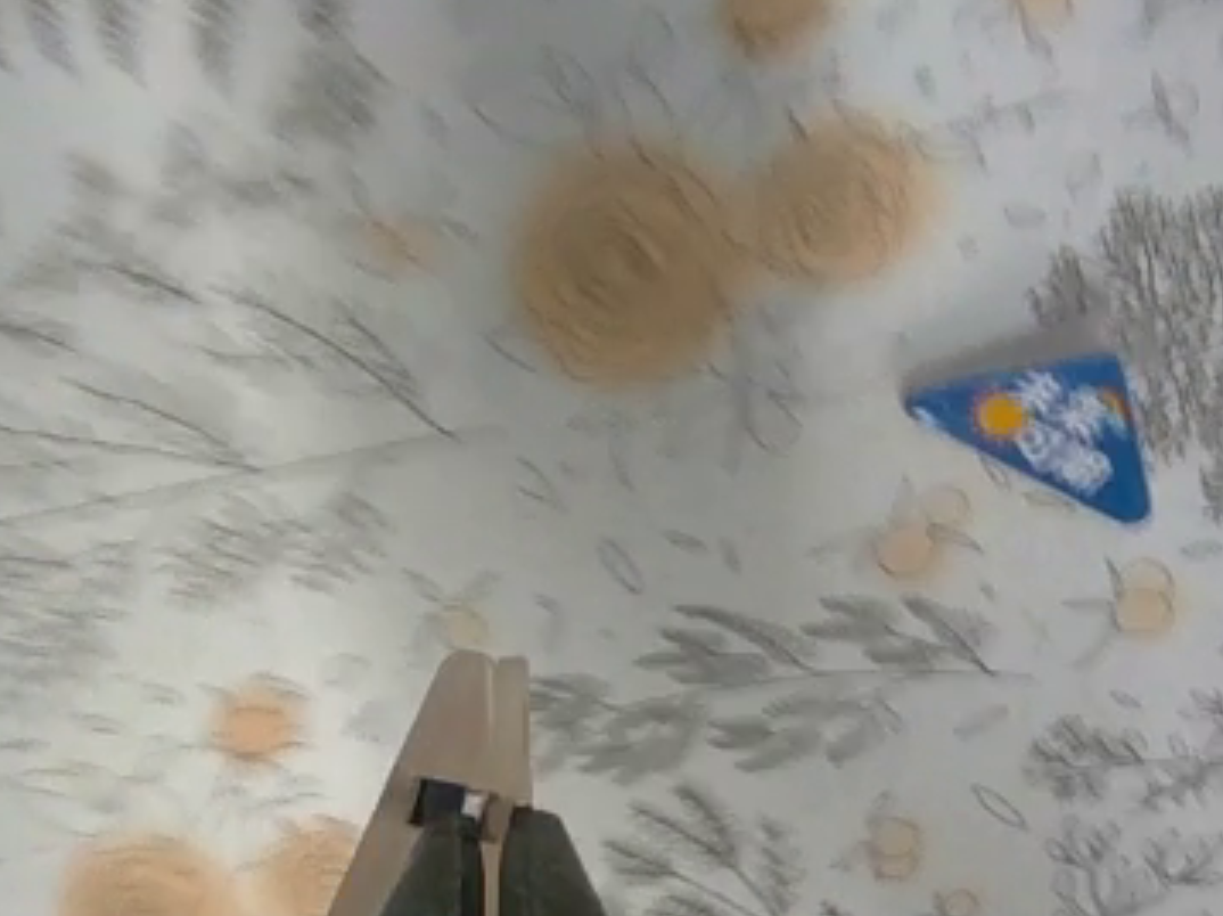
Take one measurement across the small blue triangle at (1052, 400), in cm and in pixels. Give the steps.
Physical span ≈ 2.4 cm
Edges: (1018, 470), (1076, 354)
Span in pixels = √((1076 - 1018)² + (470 - 354)²) = 130 px
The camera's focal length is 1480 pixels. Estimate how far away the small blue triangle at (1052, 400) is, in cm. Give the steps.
Depth = focal length × physical span / span in pixels = 1480 × 2.4 / 130 = 27.3 cm
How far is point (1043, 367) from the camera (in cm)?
26.4
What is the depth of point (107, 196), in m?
0.286
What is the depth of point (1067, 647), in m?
0.292
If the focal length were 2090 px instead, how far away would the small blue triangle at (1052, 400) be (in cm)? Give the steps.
Depth = focal length × physical span / span in pixels = 2090 × 2.4 / 130 = 38.6 cm
